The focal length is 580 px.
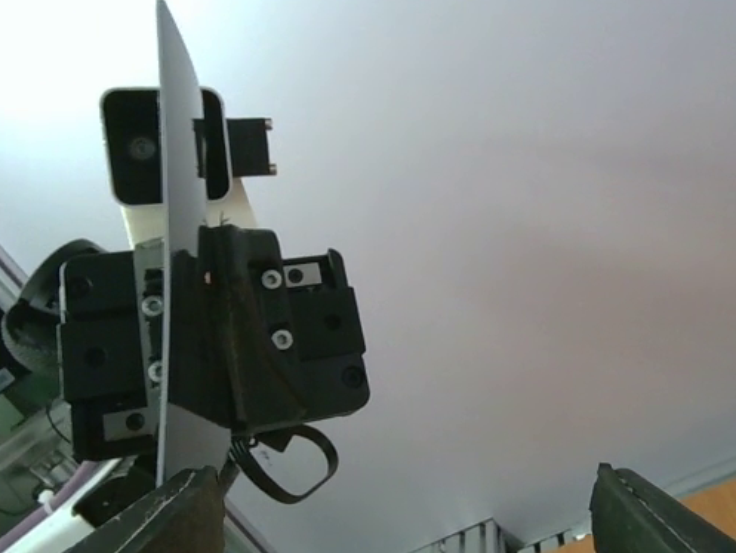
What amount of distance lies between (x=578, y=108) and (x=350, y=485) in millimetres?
499

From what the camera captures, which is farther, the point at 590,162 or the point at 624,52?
the point at 590,162

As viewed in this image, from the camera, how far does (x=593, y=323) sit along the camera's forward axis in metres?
0.581

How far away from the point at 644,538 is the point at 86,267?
184mm

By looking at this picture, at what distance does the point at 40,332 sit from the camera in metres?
0.273

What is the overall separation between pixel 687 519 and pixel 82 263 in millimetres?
190

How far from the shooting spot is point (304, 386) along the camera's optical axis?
20.1cm

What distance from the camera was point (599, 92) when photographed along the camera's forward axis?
1.654 ft

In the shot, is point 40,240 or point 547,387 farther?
point 40,240

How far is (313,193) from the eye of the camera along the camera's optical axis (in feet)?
1.922

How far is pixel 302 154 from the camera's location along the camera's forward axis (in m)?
0.574

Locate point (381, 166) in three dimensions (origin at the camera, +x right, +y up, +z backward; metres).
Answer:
(0.013, 0.105, -0.564)

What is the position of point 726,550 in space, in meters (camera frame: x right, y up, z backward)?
(0.040, -0.030, -0.061)

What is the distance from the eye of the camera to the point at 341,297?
0.223m

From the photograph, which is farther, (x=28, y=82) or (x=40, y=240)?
(x=40, y=240)

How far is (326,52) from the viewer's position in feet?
1.756

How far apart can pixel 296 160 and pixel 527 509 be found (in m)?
0.480
